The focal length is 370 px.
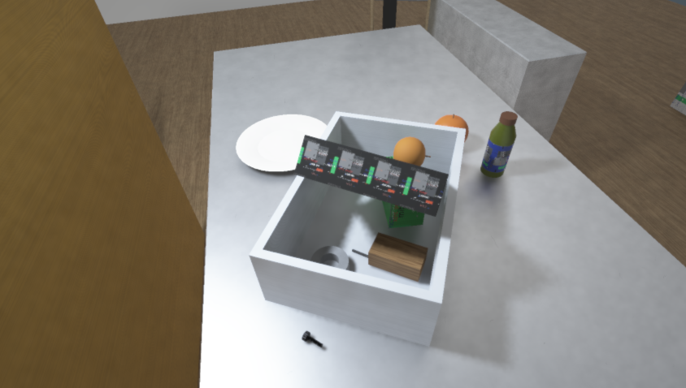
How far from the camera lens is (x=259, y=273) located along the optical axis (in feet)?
1.747

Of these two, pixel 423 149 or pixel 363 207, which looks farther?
pixel 363 207

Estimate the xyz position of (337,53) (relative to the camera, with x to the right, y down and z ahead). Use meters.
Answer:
(-0.018, -0.476, 1.249)

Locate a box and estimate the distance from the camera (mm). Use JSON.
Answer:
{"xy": [371, 174], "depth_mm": 495}

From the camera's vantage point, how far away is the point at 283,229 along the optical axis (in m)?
0.570

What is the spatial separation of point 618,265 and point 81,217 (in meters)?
1.082

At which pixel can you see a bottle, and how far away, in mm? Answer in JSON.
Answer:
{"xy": [499, 145], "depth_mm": 719}

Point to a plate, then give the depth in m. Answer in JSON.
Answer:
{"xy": [277, 141], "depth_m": 0.891}

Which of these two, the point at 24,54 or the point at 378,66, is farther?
the point at 378,66

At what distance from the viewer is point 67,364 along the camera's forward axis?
0.700 meters

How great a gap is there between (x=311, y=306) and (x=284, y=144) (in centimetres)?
44.6

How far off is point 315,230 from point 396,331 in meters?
0.242

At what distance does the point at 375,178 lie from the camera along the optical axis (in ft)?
1.623

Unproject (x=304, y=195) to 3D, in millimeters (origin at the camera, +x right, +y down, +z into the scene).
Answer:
(-67, 2, 632)

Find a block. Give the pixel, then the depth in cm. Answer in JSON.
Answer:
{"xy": [397, 256], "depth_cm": 58.7}

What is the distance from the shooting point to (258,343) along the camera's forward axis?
537mm

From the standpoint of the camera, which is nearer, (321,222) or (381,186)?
(381,186)

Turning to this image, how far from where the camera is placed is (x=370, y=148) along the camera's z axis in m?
0.782

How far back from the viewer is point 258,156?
848mm

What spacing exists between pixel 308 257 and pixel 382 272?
0.130 m

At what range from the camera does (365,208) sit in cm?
72.1
